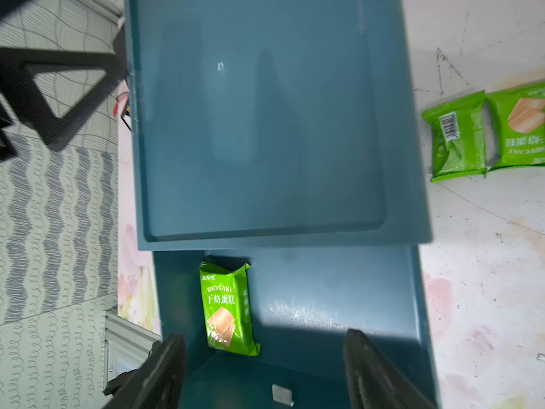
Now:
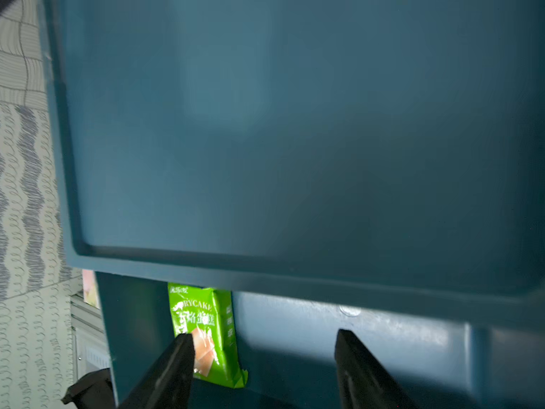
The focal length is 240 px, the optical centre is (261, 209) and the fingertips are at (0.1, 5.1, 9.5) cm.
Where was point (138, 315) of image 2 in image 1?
[178, 296]
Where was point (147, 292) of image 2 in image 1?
[185, 281]
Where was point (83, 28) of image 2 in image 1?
[157, 103]
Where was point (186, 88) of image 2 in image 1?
[217, 136]
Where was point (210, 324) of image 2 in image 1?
[231, 302]
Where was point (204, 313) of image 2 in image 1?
[227, 295]
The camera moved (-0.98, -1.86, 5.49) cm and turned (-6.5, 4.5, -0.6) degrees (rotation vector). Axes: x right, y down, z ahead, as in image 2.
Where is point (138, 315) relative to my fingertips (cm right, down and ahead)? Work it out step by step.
In image 1: (178, 296)
Lens distortion: small
With the camera's turn undone = (178, 296) rotated by (6.5, -4.5, 0.6) degrees = (159, 267)
Shift in y = 267 - 315 = -48 px
Pixels from centre = 267 - 209 = 58 px
Depth = (focal length * move down - pixels from centre * move ahead) / shift = (240 * (-1.86) - 58 * 5.49) / (-48) = (-446.4 - 318.42) / (-48) = -764.82 / (-48) = 15.9 cm
Right of the camera ≈ -8.2 cm
Down from the camera ≈ 6.6 cm
From the fingertips = (right, down, depth) - fingertips = (-8.2, 6.6, 15.9) - (0.1, 5.1, 9.5) = (-8.3, 1.5, 6.4) cm
Between the fingers? no
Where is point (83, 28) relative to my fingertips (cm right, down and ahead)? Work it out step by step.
In image 1: (157, 103)
Lens distortion: small
With the camera's turn undone = (157, 103) rotated by (6.5, -4.5, 0.6) degrees = (128, 62)
Shift in x = 128 - 83 = 45 px
Pixels from centre = 128 - 261 = -133 px
Depth = (focal length * move right - pixels from centre * move ahead) / shift = (240 * (-0.98) - (-133) * 5.49) / 45 = (-235.2 - (-730.17)) / 45 = 494.97 / 45 = 11.0 cm
Right of the camera ≈ -8.2 cm
Down from the camera ≈ -7.7 cm
From the fingertips = (right, down, depth) - fingertips = (-8.2, -7.7, 11.0) - (0.1, 5.1, 9.5) = (-8.3, -12.8, 1.5) cm
Between the fingers? no
